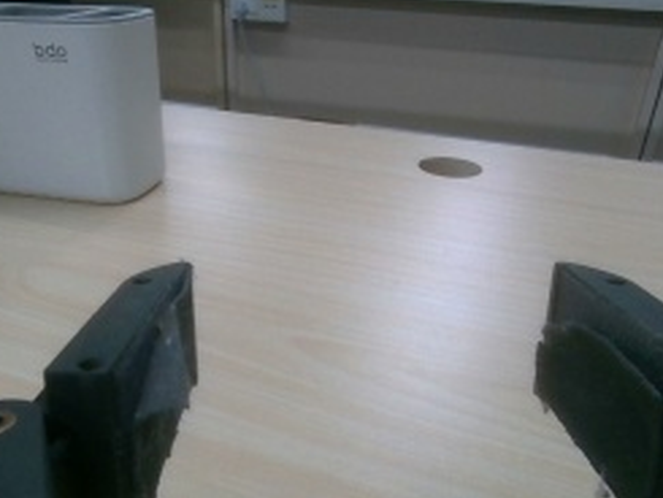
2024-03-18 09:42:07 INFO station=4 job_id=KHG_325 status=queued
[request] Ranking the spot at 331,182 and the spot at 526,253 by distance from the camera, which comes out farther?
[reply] The spot at 331,182.
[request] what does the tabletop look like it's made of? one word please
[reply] wood
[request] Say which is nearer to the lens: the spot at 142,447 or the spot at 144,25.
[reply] The spot at 142,447.
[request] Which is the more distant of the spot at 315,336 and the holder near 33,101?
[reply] The holder near 33,101.
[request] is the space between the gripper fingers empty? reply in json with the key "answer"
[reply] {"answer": "yes"}
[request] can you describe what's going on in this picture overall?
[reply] it's a view over a light wood-look table with two dark gripper fingers poking in from the bottom left and bottom right. a white container with rounded corners and 'bdo' printed on it sits at the left, and there's a round hole in the tabletop further back. nothing is being held between the fingers.
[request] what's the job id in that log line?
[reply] KHG_325
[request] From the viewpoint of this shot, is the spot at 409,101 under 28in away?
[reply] No.
